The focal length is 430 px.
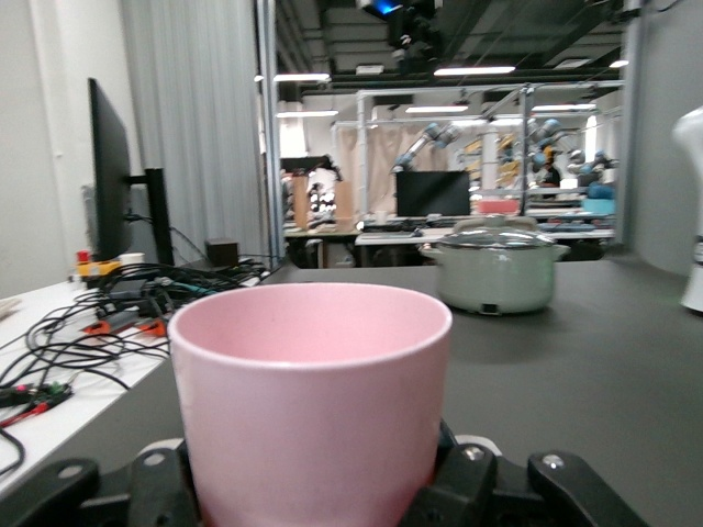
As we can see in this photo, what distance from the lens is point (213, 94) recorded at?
8.105ft

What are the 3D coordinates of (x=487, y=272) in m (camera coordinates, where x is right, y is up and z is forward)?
(0.251, -0.009, 0.809)

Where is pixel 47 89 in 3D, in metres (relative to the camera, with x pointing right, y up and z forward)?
(-1.440, 0.838, 1.978)

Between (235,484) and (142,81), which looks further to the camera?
(142,81)

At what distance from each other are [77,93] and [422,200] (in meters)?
2.070

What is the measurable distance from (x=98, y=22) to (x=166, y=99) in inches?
18.36

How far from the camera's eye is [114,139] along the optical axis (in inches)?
34.34

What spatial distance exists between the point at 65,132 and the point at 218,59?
91.8 centimetres

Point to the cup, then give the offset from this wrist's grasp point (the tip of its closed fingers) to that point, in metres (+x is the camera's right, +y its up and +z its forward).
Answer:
(312, 384), offset (0.003, 0.041, -0.088)

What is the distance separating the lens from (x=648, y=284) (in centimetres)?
106.3

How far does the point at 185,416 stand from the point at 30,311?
3.920 ft

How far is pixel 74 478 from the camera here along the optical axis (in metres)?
0.104

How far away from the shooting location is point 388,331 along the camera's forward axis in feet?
0.417

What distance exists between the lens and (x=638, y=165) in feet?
4.336

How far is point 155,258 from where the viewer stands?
44.05 inches

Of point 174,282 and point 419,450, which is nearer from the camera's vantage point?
point 419,450

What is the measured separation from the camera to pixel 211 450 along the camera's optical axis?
3.41 inches

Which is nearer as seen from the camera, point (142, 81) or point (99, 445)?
point (99, 445)
